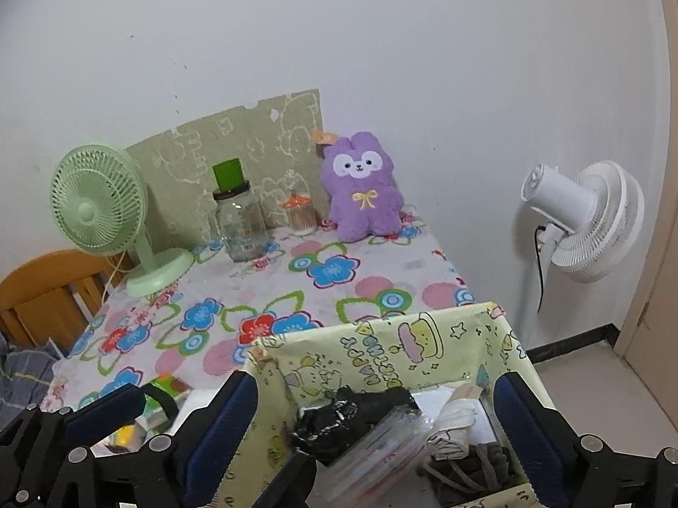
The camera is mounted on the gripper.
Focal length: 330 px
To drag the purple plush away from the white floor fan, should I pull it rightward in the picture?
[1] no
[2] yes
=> 1
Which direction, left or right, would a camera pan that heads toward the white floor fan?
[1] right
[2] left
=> 1
